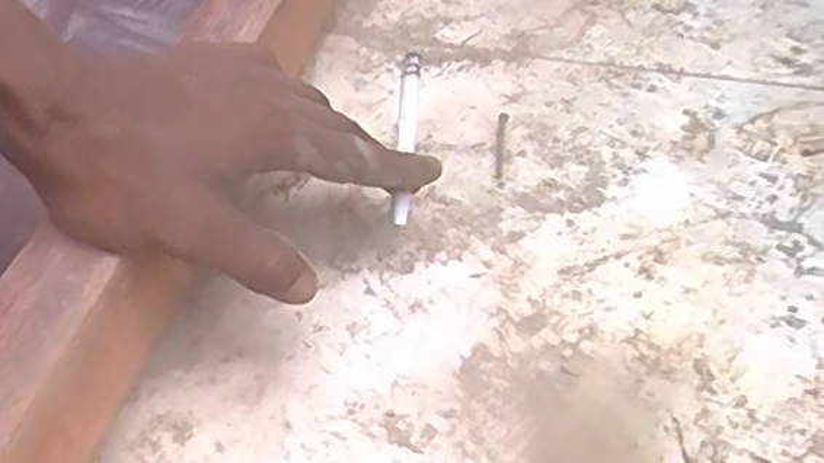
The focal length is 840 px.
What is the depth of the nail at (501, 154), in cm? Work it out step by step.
Edge pixels: (504, 112), (497, 184)
Real size ≈ 4.0 cm
Size in pixels = √((504 - 497)² + (184 - 112)²) = 72 px
Depth = focal length · real size / size in pixels = 840 · 4.0 / 72 = 46.7 cm
